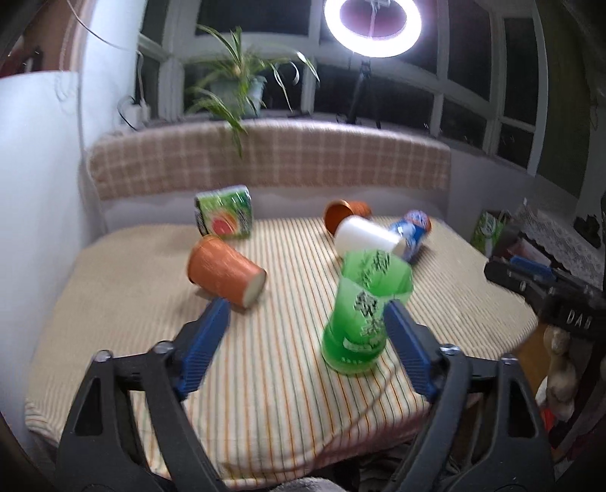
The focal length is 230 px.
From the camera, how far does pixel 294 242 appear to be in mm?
409

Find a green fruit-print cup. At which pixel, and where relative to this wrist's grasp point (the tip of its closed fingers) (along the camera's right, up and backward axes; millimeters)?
[225,217], offset (-129, 70, -236)

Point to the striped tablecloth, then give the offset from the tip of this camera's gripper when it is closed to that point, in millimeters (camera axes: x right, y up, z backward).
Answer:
(287, 408), offset (-14, -118, -40)

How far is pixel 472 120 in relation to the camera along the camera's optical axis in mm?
1270

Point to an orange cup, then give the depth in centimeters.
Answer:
[224,274], 25.0 centimeters

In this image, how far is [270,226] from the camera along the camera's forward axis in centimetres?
45.0

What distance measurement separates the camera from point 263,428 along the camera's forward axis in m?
0.150

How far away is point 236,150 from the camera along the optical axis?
0.423 m

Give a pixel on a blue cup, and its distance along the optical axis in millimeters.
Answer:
(412, 229), 361 millimeters

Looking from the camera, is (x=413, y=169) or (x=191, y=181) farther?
(x=413, y=169)

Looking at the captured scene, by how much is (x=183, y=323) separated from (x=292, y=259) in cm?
19.3

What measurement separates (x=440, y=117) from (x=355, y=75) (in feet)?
2.157

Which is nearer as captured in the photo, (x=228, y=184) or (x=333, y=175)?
(x=228, y=184)

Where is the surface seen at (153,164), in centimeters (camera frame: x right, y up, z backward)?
(-30.8, 15.4, -38.9)

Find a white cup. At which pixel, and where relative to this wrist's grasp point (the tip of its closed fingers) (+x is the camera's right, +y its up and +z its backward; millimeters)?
(365, 236), offset (88, 39, -195)

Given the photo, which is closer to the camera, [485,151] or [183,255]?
[183,255]

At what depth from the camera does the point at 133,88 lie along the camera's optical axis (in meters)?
0.480

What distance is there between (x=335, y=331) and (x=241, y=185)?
14.70 inches

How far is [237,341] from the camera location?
230 mm

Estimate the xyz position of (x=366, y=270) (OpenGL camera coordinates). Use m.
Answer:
(0.055, -0.027, -0.200)

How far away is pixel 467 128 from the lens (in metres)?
1.298

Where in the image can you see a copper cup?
[342, 215]

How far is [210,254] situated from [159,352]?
20.3 cm
